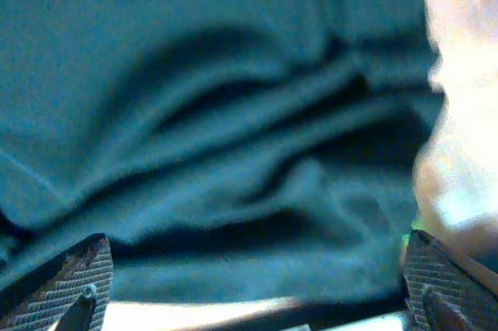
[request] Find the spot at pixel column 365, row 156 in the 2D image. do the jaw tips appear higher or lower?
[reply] lower
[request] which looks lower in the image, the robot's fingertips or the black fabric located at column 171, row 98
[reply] the robot's fingertips
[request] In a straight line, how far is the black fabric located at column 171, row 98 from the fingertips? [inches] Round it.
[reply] 3 in
